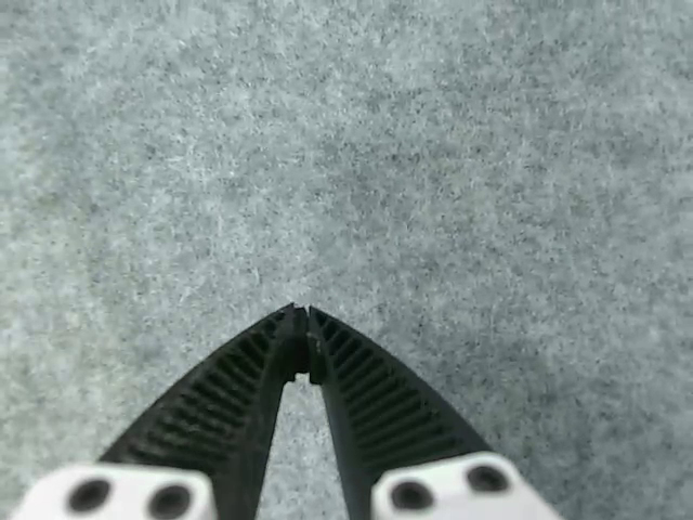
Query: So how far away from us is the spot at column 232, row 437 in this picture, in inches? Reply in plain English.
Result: Relative to the camera, the spot at column 232, row 437 sits at a depth of 3.4 inches.
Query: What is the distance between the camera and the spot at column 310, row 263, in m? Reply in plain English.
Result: The spot at column 310, row 263 has a depth from the camera of 0.147 meters.
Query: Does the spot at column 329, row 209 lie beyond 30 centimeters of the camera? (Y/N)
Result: N
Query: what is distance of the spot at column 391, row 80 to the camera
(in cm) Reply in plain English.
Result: The depth of the spot at column 391, row 80 is 14.6 centimeters.
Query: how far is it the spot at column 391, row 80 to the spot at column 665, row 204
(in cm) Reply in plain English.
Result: Measured in 3D, the distance from the spot at column 391, row 80 to the spot at column 665, row 204 is 8.9 centimeters.
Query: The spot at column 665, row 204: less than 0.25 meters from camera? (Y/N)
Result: Y
